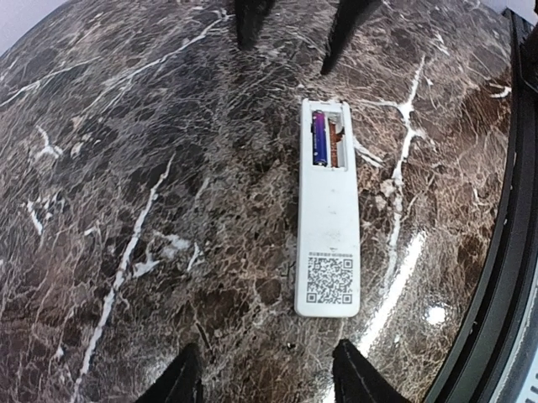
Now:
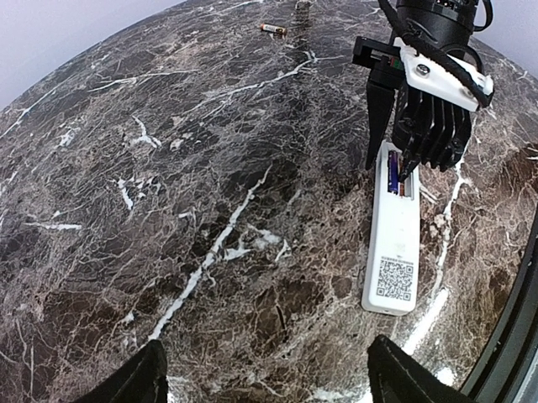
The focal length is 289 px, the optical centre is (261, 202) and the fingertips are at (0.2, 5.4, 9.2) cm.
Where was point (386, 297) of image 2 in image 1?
[319, 304]
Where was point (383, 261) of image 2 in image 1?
[312, 259]
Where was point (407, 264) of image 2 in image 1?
[344, 257]
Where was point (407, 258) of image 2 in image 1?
[343, 249]
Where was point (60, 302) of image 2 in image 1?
[1, 344]
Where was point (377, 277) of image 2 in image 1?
[306, 280]
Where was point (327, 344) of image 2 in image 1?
[260, 360]
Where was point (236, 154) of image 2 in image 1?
[136, 147]
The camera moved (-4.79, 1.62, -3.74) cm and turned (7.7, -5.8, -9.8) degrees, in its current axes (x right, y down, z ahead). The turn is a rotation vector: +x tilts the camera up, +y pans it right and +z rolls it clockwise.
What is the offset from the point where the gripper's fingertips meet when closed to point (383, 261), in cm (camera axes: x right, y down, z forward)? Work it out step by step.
Same point in image 1: (312, 259)
Lens distortion: too large to triangulate
Depth: about 18.3 cm
Right of the camera: about 8.3 cm
Down from the camera: about 4.1 cm
Offset = (right, down, depth) - fingertips = (8.3, 4.1, 18.3) - (0.2, 5.4, 9.2) = (8.1, -1.3, 9.1) cm
If I closed now, would that point be between the fingertips? no
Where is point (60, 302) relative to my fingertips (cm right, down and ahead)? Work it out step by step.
Same point in image 1: (1, 344)
Lens distortion: too large to triangulate
Depth: about 19.5 cm
Right of the camera: about -17.3 cm
Down from the camera: about 8.6 cm
Offset = (right, down, depth) - fingertips = (-17.3, 8.6, 19.5) - (0.2, 5.4, 9.2) = (-17.5, 3.2, 10.3) cm
If I closed now, would that point be between the fingertips? no
